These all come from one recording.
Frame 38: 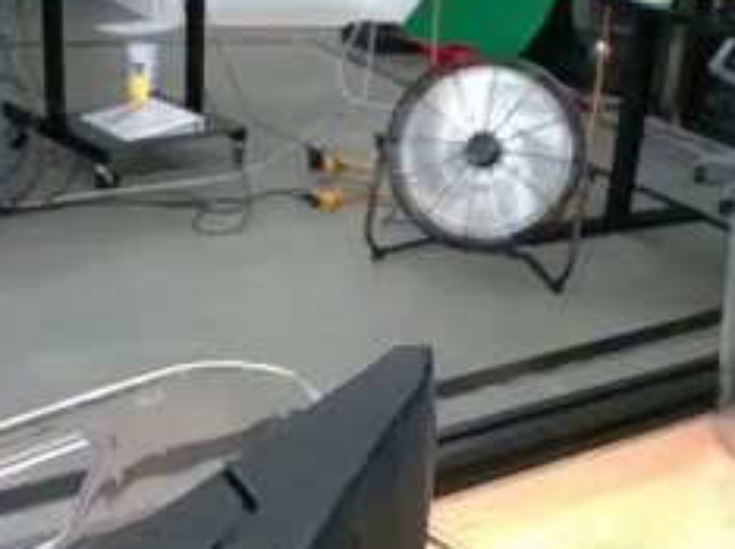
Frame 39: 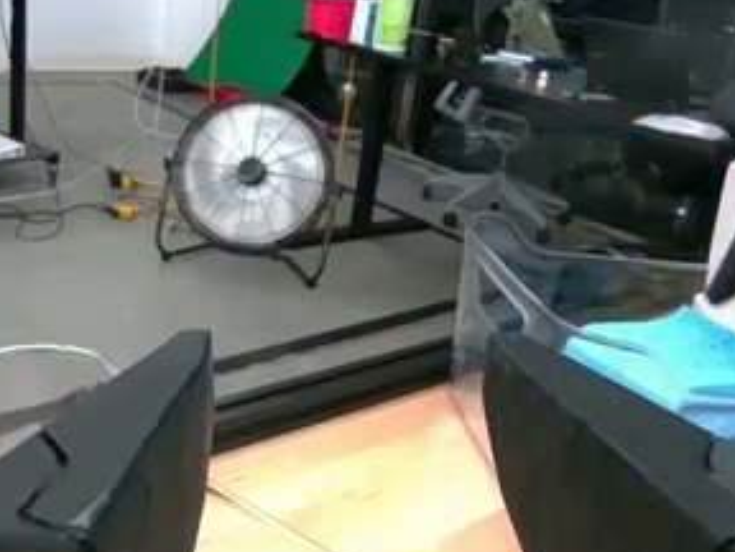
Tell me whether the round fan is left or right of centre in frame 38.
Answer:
right
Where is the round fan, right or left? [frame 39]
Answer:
left
